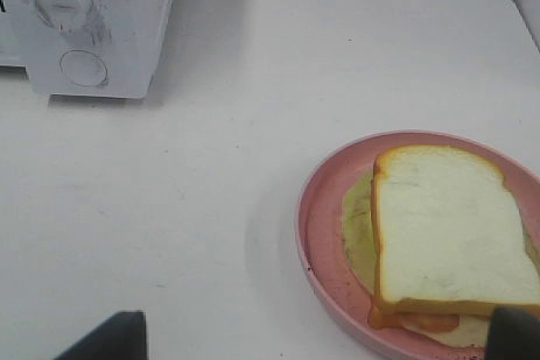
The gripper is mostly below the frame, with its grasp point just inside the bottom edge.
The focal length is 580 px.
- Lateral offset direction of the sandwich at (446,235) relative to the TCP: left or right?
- right
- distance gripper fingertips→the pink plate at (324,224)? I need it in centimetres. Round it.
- 32 cm
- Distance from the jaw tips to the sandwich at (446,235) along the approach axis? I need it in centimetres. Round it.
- 25 cm
